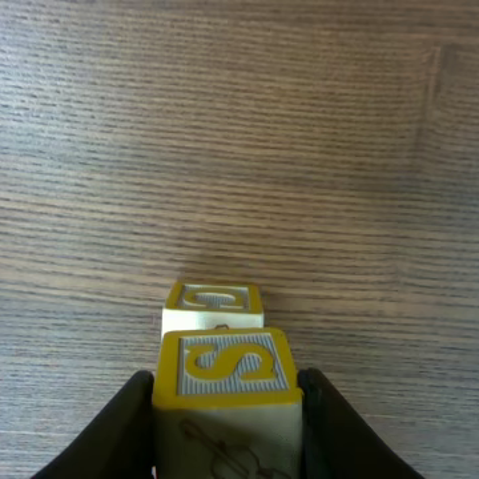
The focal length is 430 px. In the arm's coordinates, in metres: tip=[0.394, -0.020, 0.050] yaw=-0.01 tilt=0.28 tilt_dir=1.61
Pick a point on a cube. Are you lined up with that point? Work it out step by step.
Cube: at (225, 401)
Spot straight below the gripper: (224, 393)
Gap right in the image ≈ 0.001 m
Gap up in the image ≈ 0.006 m
Image right, in the arm's axes = (cos(yaw), sin(yaw)) = (cos(-0.01), sin(-0.01)) = (1.000, -0.010)
Image up, in the arm's axes = (-sin(yaw), cos(yaw)) = (0.010, 1.000)
Move = gap right × image right + gap up × image up = 0.001 × (1.000, -0.010) + 0.006 × (0.010, 1.000) = (0.001, 0.006) m
Target = tip + move = (0.394, -0.020) + (0.001, 0.006) = (0.395, -0.014) m
Length of the move = √(0.001² + 0.006²) = 0.006 m
Lined up (within 0.02 m)? 0.006 < 0.02, so yes
